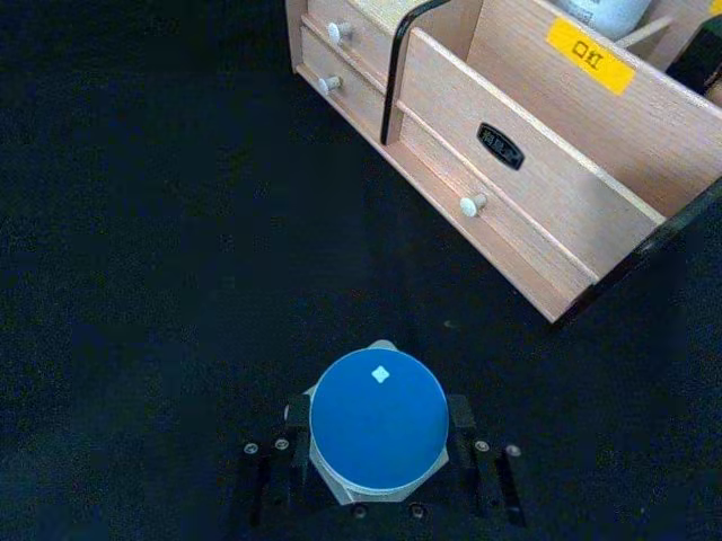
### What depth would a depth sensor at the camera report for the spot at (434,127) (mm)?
Roughly 263 mm.

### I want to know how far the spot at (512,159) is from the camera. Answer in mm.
It's roughly 224 mm from the lens.

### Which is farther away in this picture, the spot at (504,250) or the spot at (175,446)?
That's the spot at (504,250).

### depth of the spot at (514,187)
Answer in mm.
Its depth is about 233 mm.

